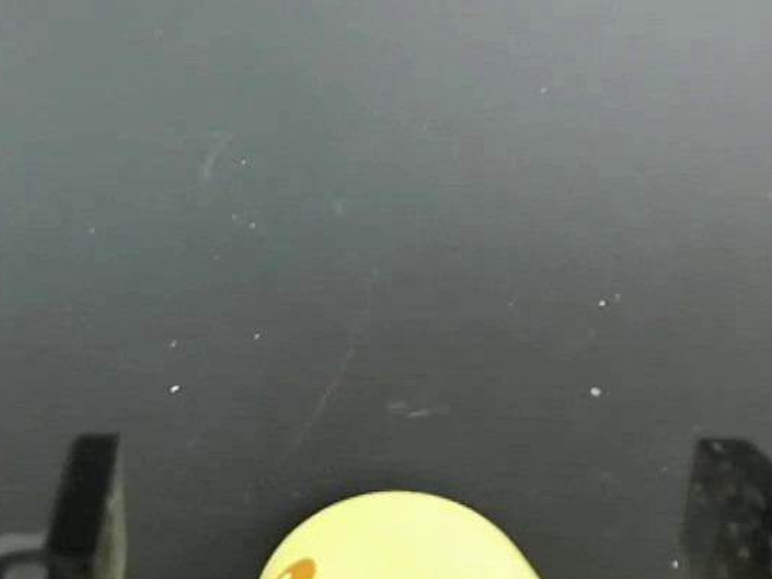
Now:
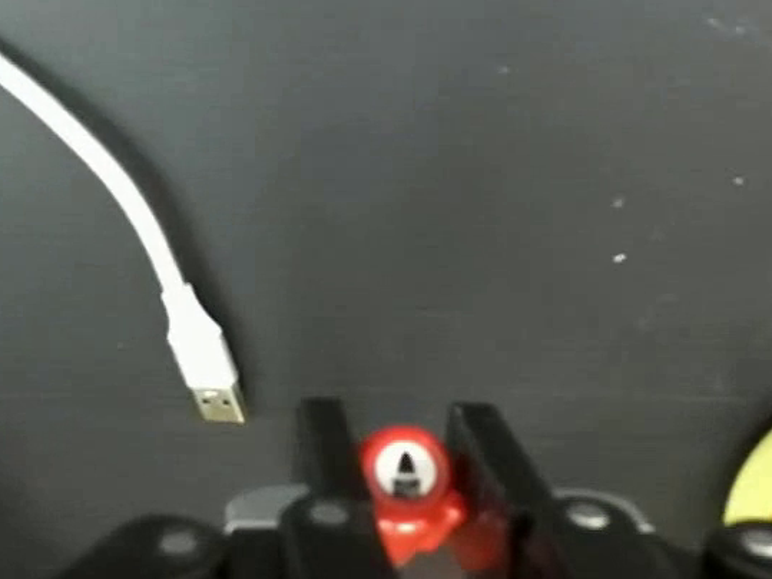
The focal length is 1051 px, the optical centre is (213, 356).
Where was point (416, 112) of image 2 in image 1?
[26, 254]
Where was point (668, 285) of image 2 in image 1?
[209, 414]
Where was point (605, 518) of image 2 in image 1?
on the gripper
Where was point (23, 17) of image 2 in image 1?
out of view
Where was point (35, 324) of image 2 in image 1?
out of view
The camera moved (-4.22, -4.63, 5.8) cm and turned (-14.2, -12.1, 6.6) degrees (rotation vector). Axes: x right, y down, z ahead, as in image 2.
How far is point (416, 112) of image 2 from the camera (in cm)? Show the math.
In image 1: (26, 254)
Lens distortion: small
Without the rotation = (26, 254) rotated by (14.2, 12.1, -6.6) degrees = (220, -7)
Shift in x = 220 - 416 = -196 px
Pixels from centre = 220 - 213 = 7 px
Depth = (focal length * move right - pixels from centre * move ahead) / shift = (1051 * (-4.22) - 7 * 5.8) / (-196) = (-4435.22 - 40.6) / (-196) = -4475.82 / (-196) = 22.8 cm
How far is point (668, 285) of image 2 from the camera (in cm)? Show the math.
In image 1: (209, 414)
Lens distortion: small
Without the rotation = (209, 414) rotated by (14.2, 12.1, -6.6) degrees = (428, 136)
Shift in x = 428 - 668 = -240 px
Pixels from centre = 428 - 213 = 215 px
Depth = (focal length * move right - pixels from centre * move ahead) / shift = (1051 * (-4.22) - 215 * 5.8) / (-240) = (-4435.22 - 1247) / (-240) = -5682.22 / (-240) = 23.7 cm
